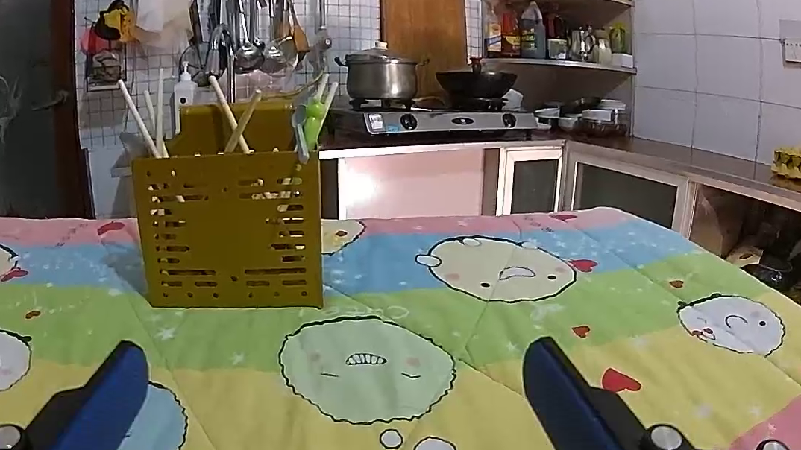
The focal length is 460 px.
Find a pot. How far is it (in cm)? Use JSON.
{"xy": [378, 75], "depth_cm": 146.2}
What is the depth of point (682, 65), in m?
1.478
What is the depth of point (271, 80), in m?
1.674
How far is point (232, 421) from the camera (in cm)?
23.4
